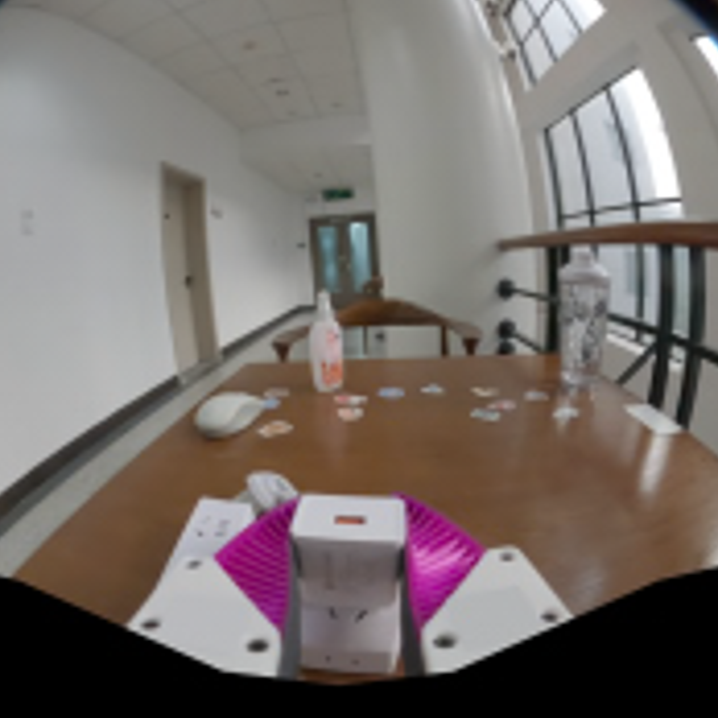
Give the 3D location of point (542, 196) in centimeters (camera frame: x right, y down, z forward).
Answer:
(341.7, -297.1, 551.2)

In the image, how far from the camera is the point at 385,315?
128.5 cm

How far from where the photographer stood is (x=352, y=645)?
12.5cm

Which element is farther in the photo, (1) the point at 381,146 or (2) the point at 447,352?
(1) the point at 381,146

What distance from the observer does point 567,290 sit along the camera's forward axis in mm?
479

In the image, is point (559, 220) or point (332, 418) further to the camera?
point (559, 220)

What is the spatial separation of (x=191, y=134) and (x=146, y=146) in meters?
0.966

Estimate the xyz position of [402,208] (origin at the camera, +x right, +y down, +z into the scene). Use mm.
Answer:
(216, -726, 1634)

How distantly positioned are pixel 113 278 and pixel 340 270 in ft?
18.077

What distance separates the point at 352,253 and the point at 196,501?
724.3 cm

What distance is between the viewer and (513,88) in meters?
4.970

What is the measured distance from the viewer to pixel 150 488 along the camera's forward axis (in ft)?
0.993

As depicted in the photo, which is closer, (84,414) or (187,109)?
(84,414)

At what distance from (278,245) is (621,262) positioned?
566.0 cm

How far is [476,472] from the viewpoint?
321 millimetres

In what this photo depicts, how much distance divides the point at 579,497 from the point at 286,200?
25.122 feet

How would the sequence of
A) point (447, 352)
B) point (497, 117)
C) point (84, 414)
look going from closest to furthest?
point (447, 352)
point (497, 117)
point (84, 414)

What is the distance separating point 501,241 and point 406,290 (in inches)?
20.31

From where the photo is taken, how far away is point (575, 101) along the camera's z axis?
3713 millimetres

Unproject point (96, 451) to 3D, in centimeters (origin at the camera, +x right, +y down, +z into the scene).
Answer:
(-161.9, 58.5, 175.0)

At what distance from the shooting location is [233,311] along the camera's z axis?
4.303m

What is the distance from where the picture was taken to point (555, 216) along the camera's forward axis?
18.084ft

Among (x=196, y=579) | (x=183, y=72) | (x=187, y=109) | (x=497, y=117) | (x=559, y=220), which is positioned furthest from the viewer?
(x=559, y=220)
